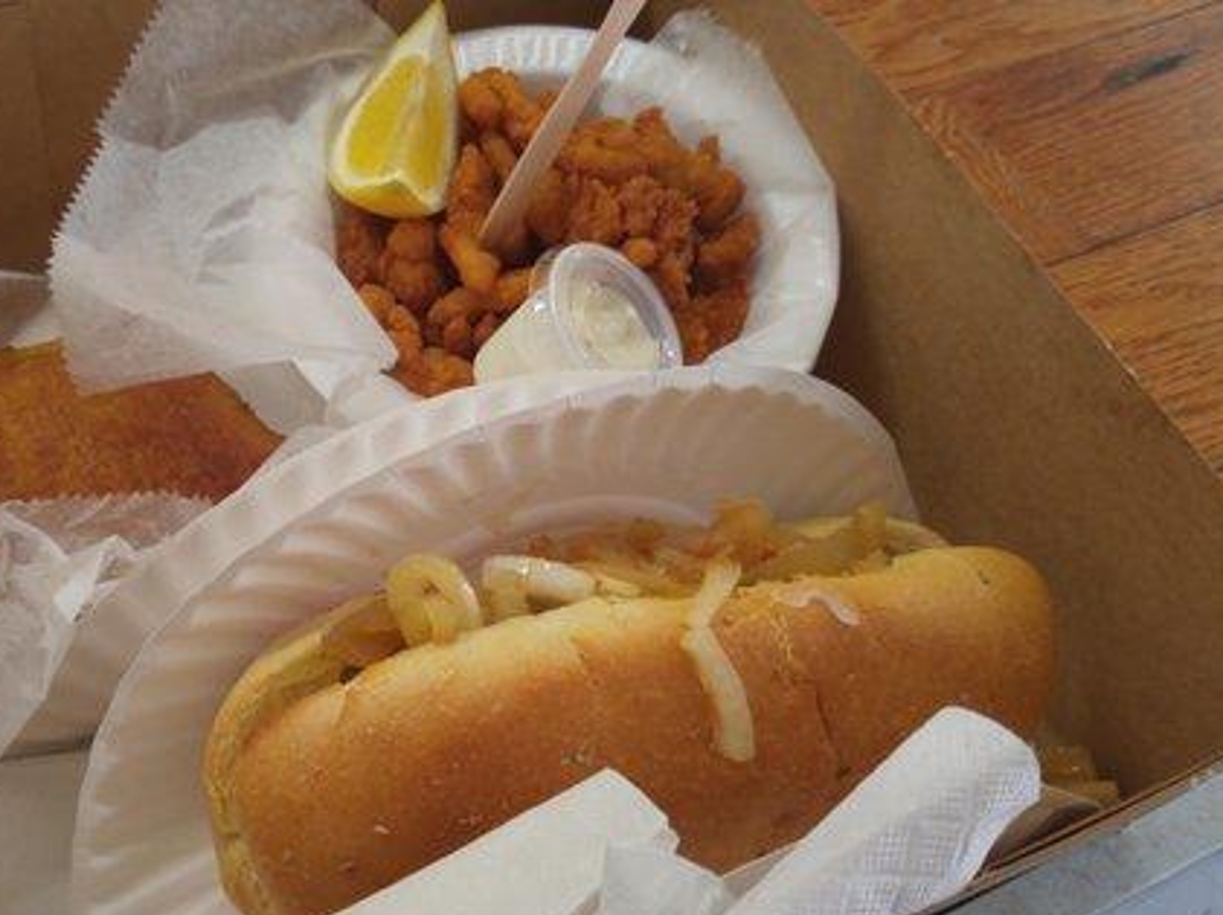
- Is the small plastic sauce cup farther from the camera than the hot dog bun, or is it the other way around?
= small plastic sauce cup
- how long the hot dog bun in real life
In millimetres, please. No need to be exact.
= 167
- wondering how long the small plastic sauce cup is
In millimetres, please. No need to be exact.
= 43
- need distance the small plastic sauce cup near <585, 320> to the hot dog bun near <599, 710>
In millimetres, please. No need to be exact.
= 117
